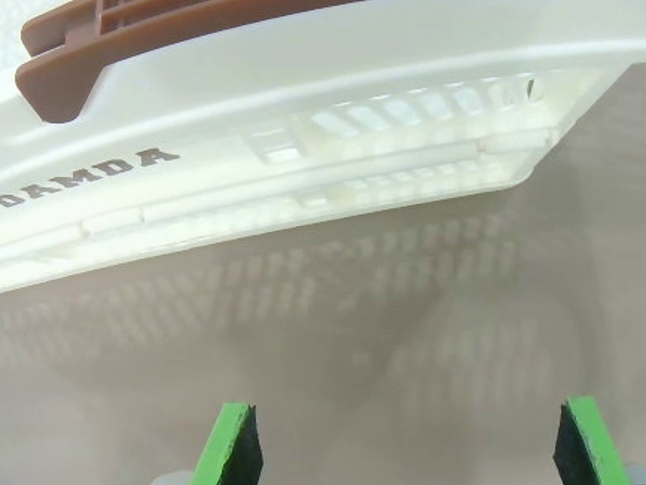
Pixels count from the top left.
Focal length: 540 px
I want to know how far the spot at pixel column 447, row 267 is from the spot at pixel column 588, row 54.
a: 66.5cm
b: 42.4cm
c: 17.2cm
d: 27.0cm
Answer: c
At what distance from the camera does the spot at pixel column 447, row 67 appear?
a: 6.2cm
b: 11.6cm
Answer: b
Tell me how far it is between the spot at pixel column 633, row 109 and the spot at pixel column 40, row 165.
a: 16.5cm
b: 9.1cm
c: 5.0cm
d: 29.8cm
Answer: d
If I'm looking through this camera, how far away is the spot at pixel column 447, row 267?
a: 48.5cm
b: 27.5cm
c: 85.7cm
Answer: b
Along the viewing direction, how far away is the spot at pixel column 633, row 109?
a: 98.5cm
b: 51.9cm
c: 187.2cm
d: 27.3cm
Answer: d
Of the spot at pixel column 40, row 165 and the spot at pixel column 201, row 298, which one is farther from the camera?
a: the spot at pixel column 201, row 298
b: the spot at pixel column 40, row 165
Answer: a
